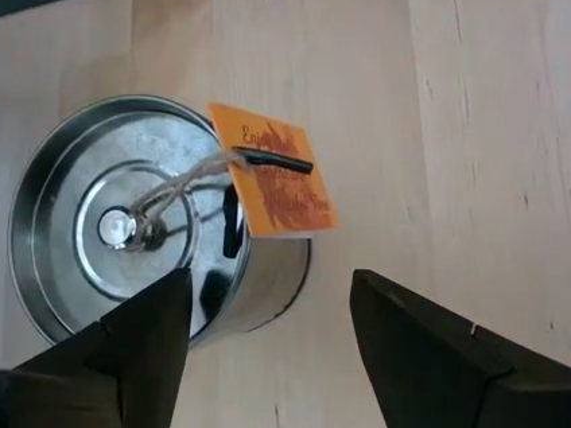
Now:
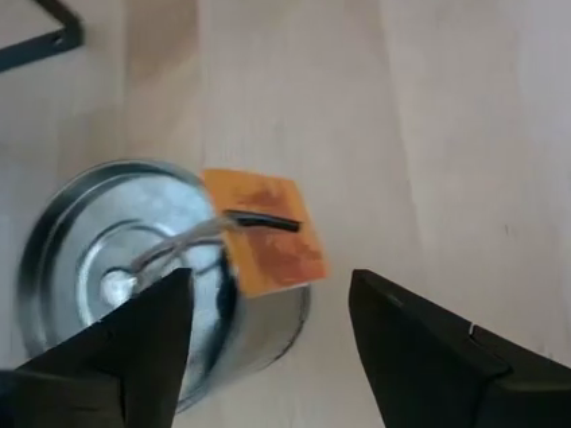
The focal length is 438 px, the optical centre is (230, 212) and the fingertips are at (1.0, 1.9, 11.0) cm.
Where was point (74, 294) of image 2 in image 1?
[72, 234]
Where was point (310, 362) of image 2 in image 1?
[311, 325]
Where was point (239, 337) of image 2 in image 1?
[243, 283]
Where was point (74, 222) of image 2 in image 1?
[74, 163]
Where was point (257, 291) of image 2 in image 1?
[264, 232]
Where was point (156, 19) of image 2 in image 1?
out of view
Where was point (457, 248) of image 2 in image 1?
[468, 220]
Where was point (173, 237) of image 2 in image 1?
[176, 177]
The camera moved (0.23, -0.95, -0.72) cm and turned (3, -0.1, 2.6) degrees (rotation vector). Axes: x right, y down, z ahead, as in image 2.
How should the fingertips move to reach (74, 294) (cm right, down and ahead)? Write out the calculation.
Match in image 1: (72, 234)
Lens distortion: small
With the camera's turn undone = (72, 234) rotated by (-3, 0.1, -2.6) degrees = (74, 264)
Shift in y = 264 - 294 = -30 px
Pixels from centre = 264 - 212 = 52 px
Depth = (focal length · move down - pixels from centre · move ahead) / shift = (438 · (-0.95) - 52 · (-0.72)) / (-30) = (-416.1 - (-37.44)) / (-30) = -378.66 / (-30) = 12.6 cm
Right of the camera = (x - centre x) · depth / focal length = (74 - 230) · 12.6 / 438 = -4.5 cm
Down from the camera = (y - centre y) · depth / focal length = (294 - 212) · 12.6 / 438 = 2.4 cm
From the fingertips = (right, down, depth) - fingertips = (-4.5, 2.4, 12.6) - (1.0, 1.9, 11.0) = (-5.5, 0.5, 1.6) cm
Between the fingers? no
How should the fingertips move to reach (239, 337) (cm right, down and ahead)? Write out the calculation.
Match in image 1: (243, 283)
Lens distortion: small
With the camera's turn undone = (243, 283) rotated by (-3, 0.1, -2.6) degrees = (248, 306)
Shift in y = 306 - 337 = -31 px
Pixels from centre = 306 - 212 = 94 px
Depth = (focal length · move down - pixels from centre · move ahead) / shift = (438 · (-0.95) - 94 · (-0.72)) / (-31) = (-416.1 - (-67.68)) / (-31) = -348.42 / (-31) = 11.2 cm
Right of the camera = (x - centre x) · depth / focal length = (239 - 230) · 11.2 / 438 = 0.2 cm
Down from the camera = (y - centre y) · depth / focal length = (337 - 212) · 11.2 / 438 = 3.2 cm
From the fingertips = (right, down, depth) - fingertips = (0.2, 3.2, 11.2) - (1.0, 1.9, 11.0) = (-0.8, 1.3, 0.2) cm
Between the fingers? maybe
